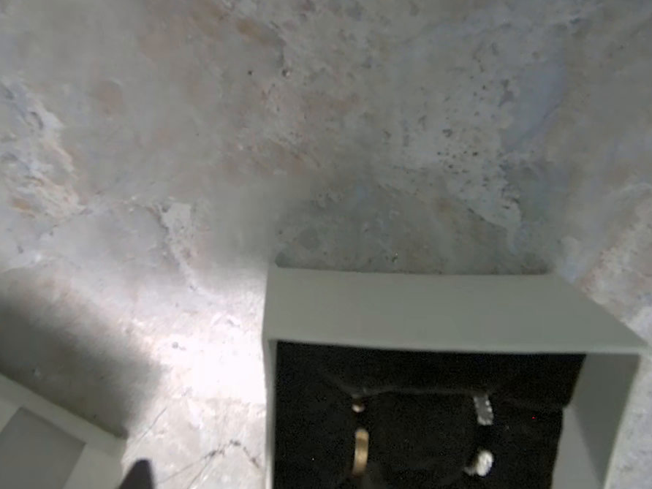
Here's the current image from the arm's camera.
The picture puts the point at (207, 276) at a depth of 13 centimeters.
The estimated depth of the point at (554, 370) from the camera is 12 centimeters.
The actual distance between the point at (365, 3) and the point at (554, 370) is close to 9 centimeters.
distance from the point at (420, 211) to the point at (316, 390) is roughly 5 centimeters
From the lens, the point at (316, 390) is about 12 centimeters away.
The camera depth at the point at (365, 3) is 11 centimeters.
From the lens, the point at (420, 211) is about 13 centimeters away.
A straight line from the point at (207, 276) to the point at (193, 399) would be 3 centimeters long.
